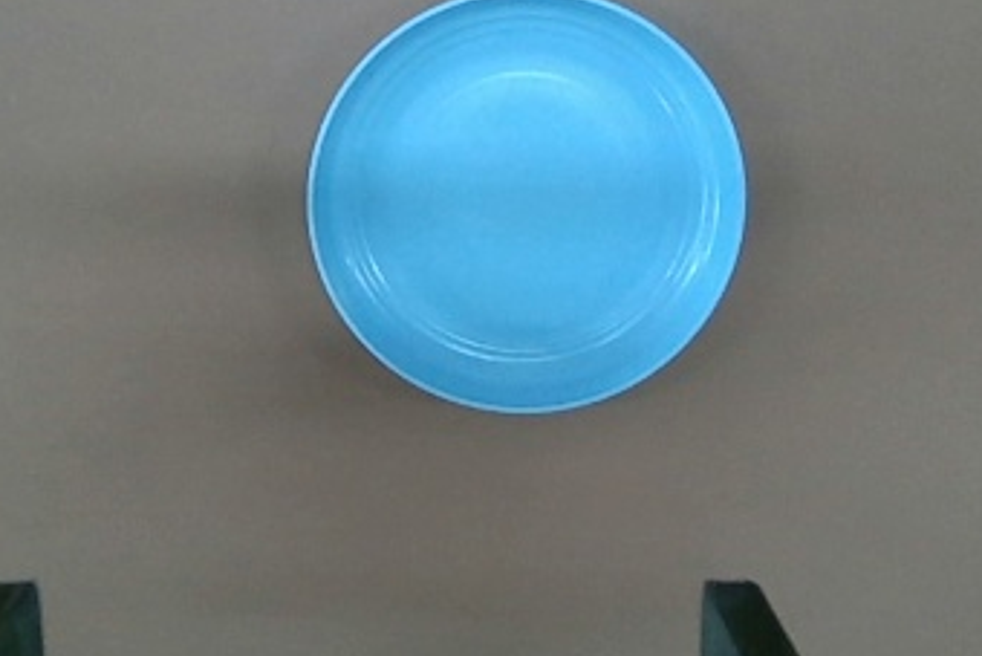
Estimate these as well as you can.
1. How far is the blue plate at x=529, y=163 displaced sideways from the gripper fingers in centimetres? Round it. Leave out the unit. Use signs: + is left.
-5
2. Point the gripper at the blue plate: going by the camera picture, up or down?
up
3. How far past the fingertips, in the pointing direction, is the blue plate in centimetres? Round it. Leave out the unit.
36
